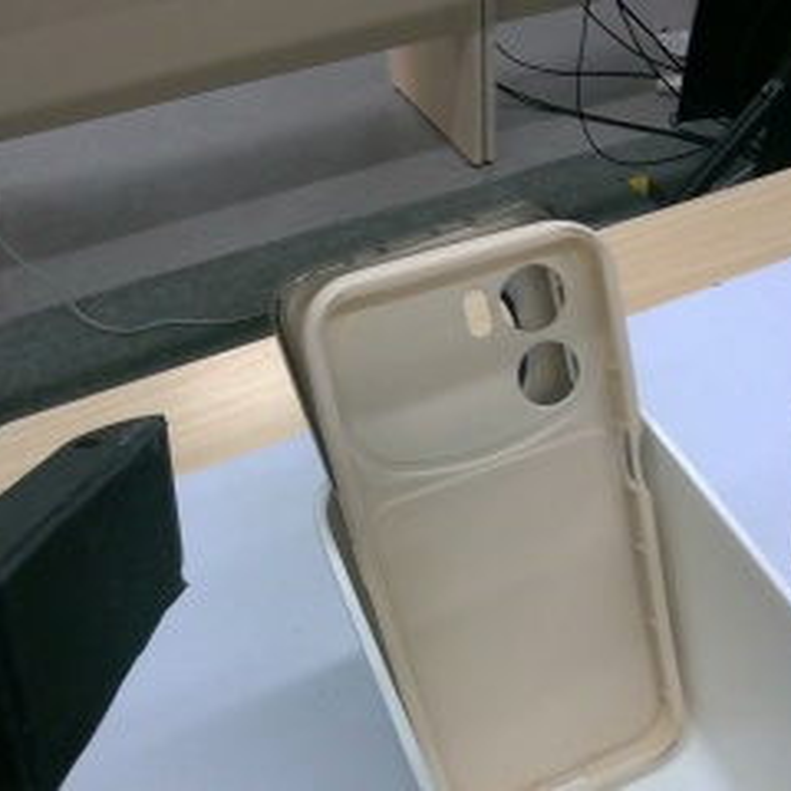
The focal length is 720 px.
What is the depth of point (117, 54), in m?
1.308
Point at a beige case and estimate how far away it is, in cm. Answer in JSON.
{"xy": [463, 354], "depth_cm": 18.4}
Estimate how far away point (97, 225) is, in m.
1.717
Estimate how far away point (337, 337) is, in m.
0.173
